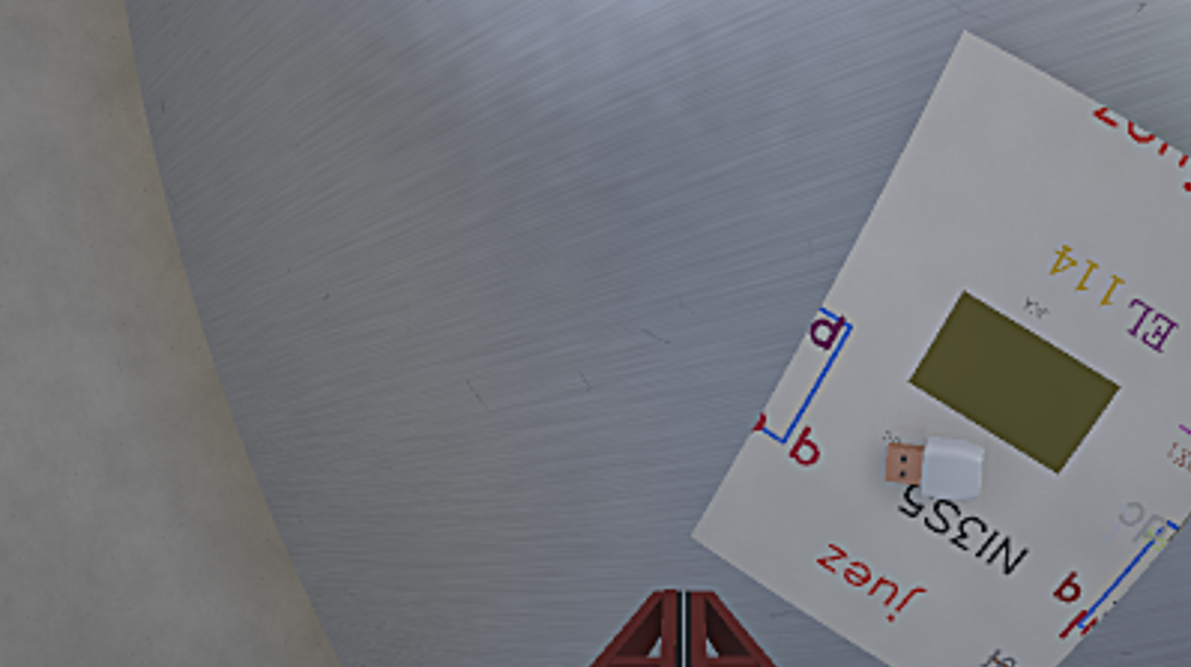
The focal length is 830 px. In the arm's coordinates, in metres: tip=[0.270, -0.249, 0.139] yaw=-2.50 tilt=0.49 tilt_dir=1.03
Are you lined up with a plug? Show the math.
Plug: at (938, 468)
Where the gripper would land: (867, 375)
Gap right in the image ≈ 0.028 m
Gap up in the image ≈ -0.023 m
Image right, in the arm's axes = (cos(yaw), sin(yaw)) = (cos(-2.50), sin(-2.50)) = (-0.801, -0.598)
Image up, in the arm's axes = (-sin(yaw), cos(yaw)) = (0.598, -0.801)
Move = gap right × image right + gap up × image up = 0.028 × (-0.801, -0.598) + (-0.023) × (0.598, -0.801) = (-0.036, 0.002) m
New position = tip + move = (0.270, -0.249) + (-0.036, 0.002) = (0.234, -0.247) m
Length of the move = √((-0.036)² + 0.002²) = 0.036 m
Lined up (within 0.02 m)? 0.036 ≥ 0.02, so no
